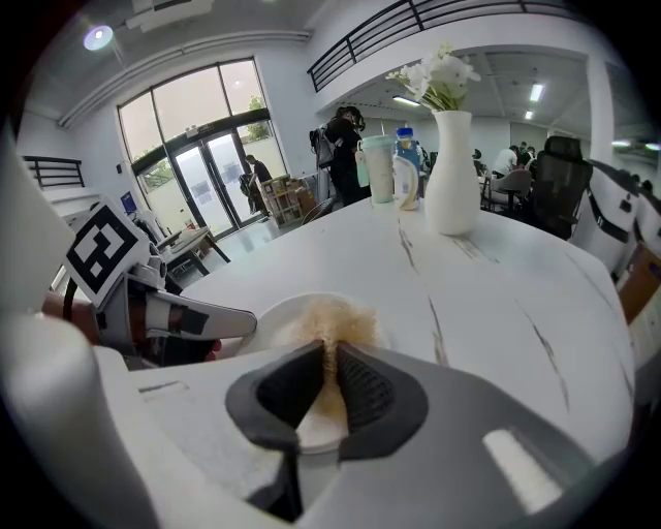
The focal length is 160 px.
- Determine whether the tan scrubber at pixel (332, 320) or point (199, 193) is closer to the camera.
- The tan scrubber at pixel (332, 320).
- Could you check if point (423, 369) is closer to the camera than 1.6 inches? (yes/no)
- No.
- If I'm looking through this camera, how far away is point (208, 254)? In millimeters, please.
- ~2966 millimeters.
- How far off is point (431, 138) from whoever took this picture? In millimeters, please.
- ~3983 millimeters.
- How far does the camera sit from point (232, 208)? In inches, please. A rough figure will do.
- ~133 inches.
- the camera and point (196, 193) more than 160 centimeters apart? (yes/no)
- Yes.
